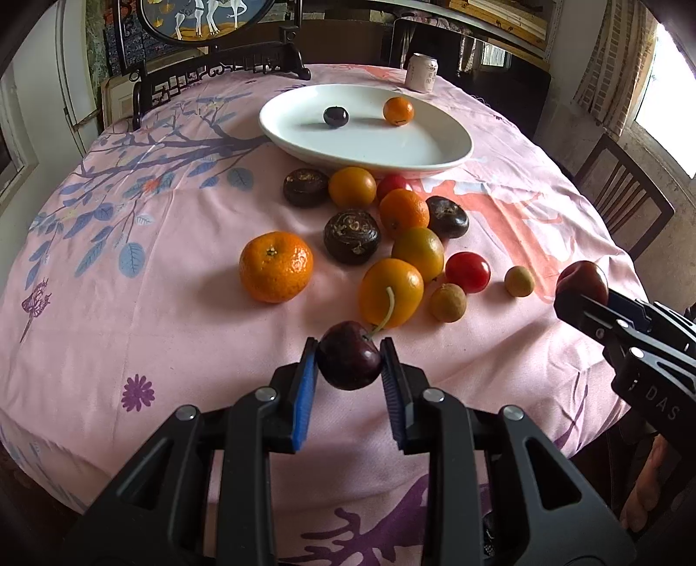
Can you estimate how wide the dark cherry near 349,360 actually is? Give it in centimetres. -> The estimated width of the dark cherry near 349,360 is 2.5 cm.
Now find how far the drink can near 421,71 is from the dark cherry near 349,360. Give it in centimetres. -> The Euclidean distance from the dark cherry near 349,360 to the drink can near 421,71 measures 59.5 cm.
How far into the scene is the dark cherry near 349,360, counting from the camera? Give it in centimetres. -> The dark cherry near 349,360 is at a depth of 10.1 cm.
